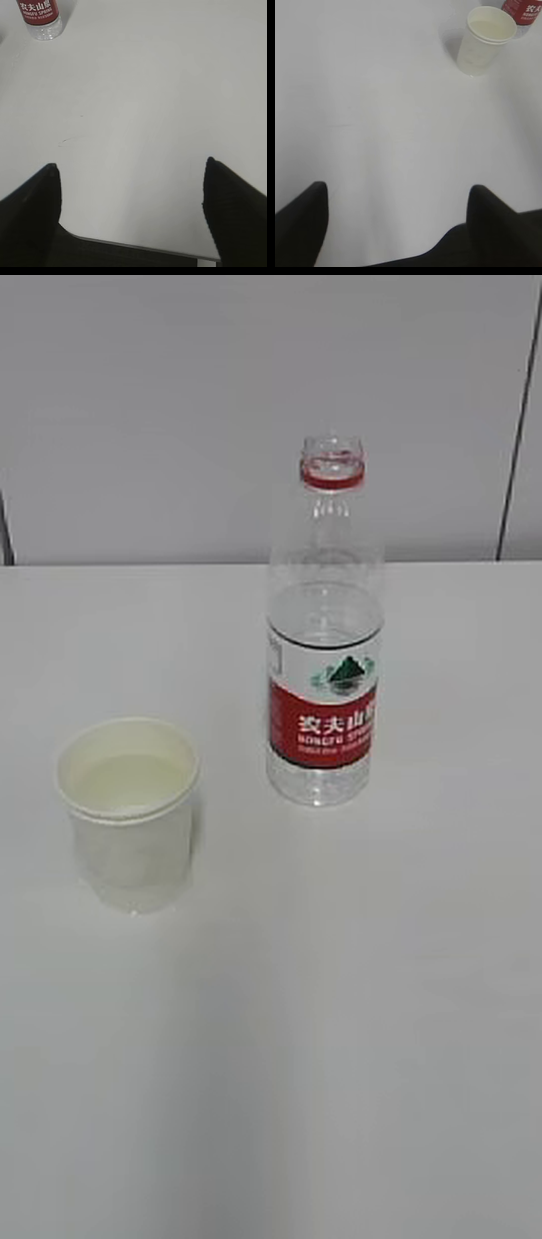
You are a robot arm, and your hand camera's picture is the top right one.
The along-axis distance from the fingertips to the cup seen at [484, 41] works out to 29 centimeters.
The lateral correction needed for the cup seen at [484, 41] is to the right.
